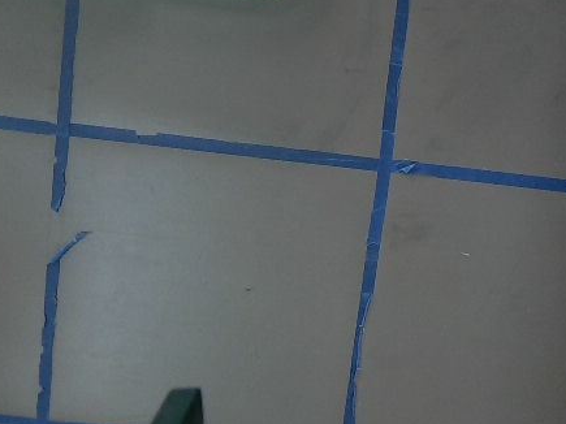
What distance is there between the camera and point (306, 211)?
0.46 metres

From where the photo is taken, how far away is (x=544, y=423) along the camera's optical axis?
0.48m

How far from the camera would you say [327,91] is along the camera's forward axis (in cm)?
44.7

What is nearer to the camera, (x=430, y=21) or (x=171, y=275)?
(x=430, y=21)

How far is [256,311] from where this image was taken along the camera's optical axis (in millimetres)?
480

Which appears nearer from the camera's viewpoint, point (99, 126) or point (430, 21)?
point (430, 21)

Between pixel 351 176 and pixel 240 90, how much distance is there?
0.347ft

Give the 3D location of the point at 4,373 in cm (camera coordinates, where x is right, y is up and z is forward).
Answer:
(-21.8, -12.7, 50.3)

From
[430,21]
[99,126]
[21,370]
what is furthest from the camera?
[21,370]

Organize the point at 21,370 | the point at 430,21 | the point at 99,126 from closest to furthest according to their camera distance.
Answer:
the point at 430,21 < the point at 99,126 < the point at 21,370

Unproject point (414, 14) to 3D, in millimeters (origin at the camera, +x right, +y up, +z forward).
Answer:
(96, 145, 432)

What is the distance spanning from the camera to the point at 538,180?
17.56 inches

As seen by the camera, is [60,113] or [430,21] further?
[60,113]

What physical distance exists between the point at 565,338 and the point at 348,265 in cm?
18.3

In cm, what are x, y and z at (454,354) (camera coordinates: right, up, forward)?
(13.6, -11.3, 47.4)

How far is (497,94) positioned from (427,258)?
5.34 inches

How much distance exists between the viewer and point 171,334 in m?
0.49

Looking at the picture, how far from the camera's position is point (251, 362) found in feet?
1.60

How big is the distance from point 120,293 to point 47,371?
87 mm

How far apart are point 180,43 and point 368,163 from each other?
0.17 m

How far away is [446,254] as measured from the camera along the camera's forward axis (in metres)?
0.46

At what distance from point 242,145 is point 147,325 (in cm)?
16.1

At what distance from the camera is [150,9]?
446 mm
